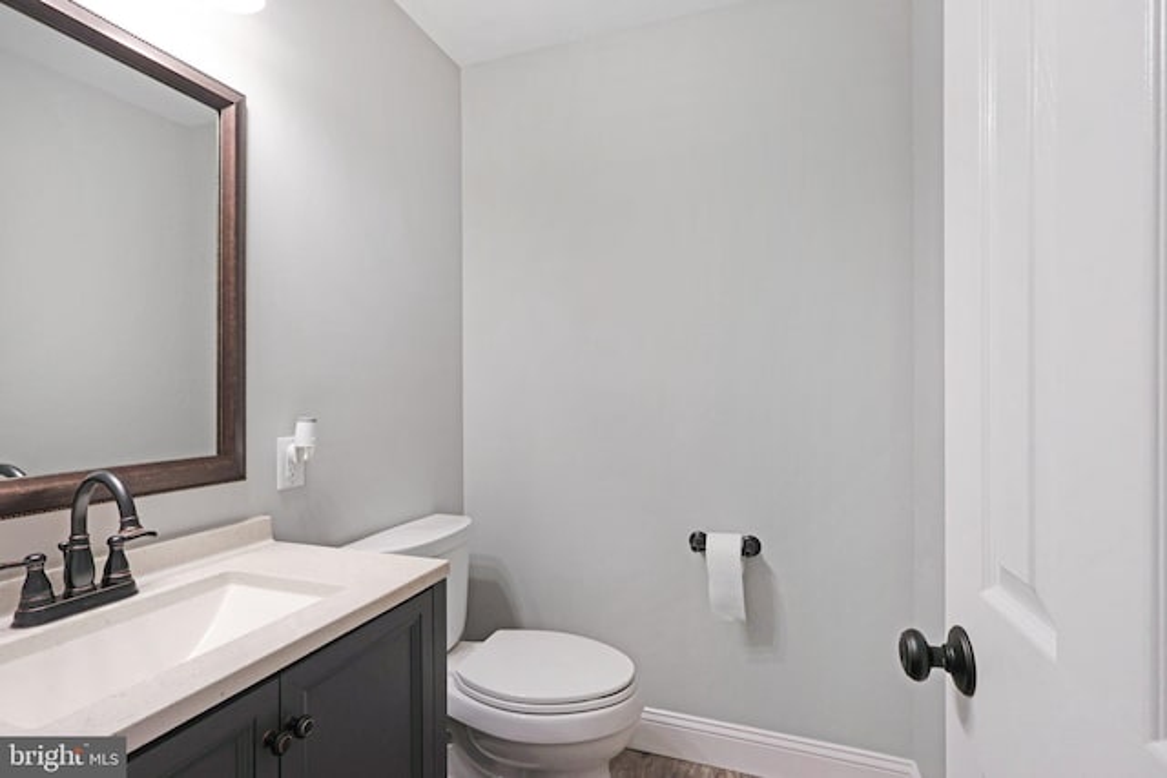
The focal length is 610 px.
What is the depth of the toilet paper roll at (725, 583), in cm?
185.7
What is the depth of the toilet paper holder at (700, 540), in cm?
190.1
